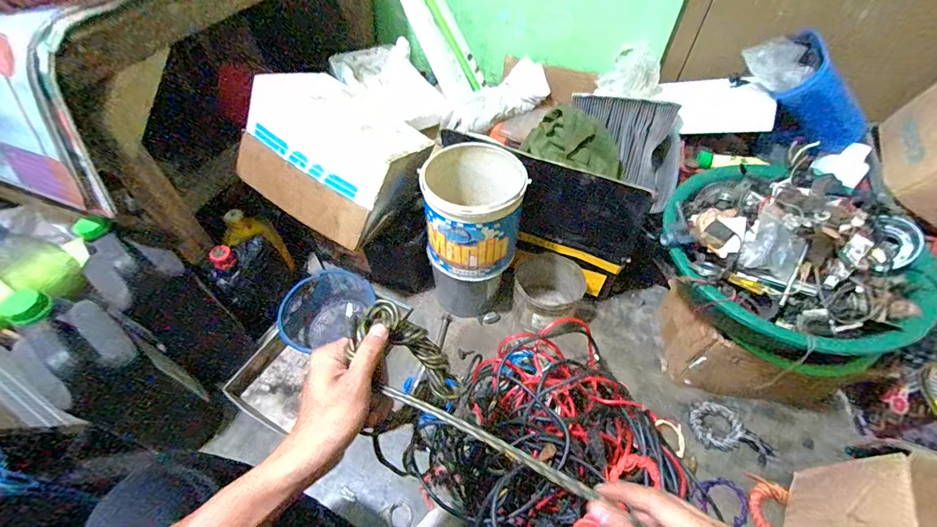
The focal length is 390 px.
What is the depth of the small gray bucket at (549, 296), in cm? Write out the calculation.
Endpoints: (541, 253), (541, 328)
Real size ≈ 16.5 cm
Apparent size = 328 - 253 = 75 px
Distance = focal length * real size / apparent size = 390 * 16.5 / 75 = 85.8 cm
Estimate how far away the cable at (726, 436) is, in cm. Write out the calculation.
Endpoints: (689, 424), (773, 449)
Real size ≈ 16.3 cm
Apparent size = sqrt((773 - 689)^2 + (449 - 424)^2) = 88 px
Distance = focal length * real size / apparent size = 390 * 16.3 / 88 = 72.2 cm
